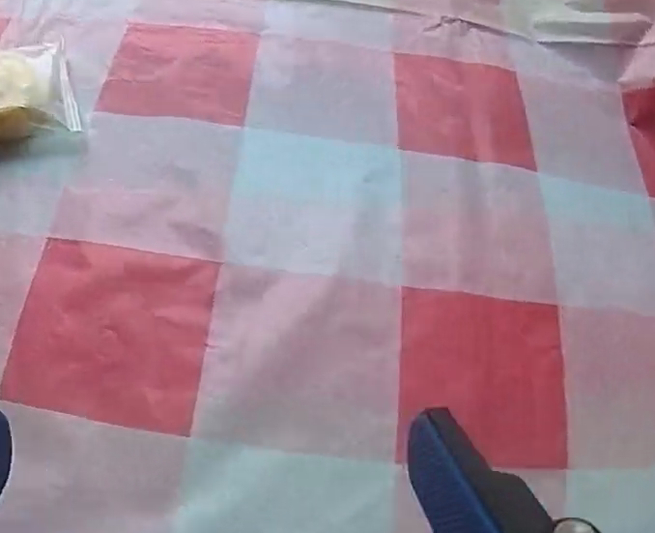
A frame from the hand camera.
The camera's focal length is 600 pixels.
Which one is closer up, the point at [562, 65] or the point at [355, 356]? the point at [355, 356]
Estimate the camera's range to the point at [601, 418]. I'd say 17.4cm.
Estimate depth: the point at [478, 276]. It's about 19.2cm away.
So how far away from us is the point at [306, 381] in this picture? 16.5cm, roughly.
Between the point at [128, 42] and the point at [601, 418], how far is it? Looks like 22.5cm.
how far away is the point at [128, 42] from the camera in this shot I'd say 22.1cm.
